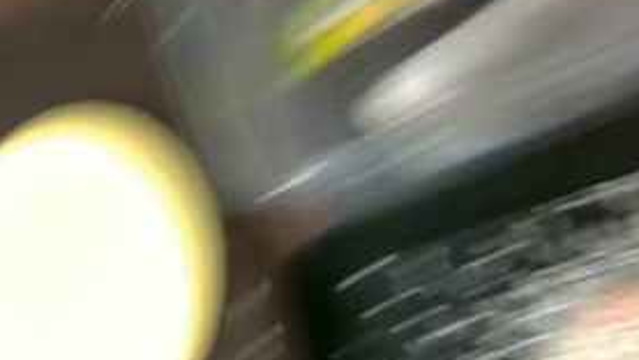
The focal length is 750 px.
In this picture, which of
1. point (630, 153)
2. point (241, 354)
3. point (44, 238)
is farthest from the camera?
point (44, 238)

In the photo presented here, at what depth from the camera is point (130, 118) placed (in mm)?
395

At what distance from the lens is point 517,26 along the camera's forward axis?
0.996 feet

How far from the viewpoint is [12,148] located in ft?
1.345

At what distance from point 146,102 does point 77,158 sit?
1.92 inches

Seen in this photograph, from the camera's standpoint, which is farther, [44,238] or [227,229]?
[44,238]

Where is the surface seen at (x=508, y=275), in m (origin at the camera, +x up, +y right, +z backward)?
(-0.039, 0.073, -0.314)

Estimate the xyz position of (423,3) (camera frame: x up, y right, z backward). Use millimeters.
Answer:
(72, 41, -329)

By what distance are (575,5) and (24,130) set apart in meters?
0.290

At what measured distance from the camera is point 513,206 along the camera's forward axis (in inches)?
12.43

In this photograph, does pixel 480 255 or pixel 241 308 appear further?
pixel 241 308

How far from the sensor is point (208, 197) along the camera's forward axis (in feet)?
1.202

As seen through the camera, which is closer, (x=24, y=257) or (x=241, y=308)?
(x=241, y=308)

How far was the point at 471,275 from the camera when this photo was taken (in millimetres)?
318

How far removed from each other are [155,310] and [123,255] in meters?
0.035

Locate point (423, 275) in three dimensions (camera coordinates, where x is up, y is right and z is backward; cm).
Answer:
(-4.0, 4.2, -32.4)

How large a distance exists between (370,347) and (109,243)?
0.473 ft

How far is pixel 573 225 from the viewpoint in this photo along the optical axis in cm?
31.1

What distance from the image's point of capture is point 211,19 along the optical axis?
32.7 centimetres

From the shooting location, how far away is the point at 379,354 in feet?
1.055

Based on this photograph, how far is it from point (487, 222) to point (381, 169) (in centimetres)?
4.9

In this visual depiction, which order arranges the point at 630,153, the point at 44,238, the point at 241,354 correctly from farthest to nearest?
the point at 44,238, the point at 241,354, the point at 630,153

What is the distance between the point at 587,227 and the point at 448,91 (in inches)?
2.91
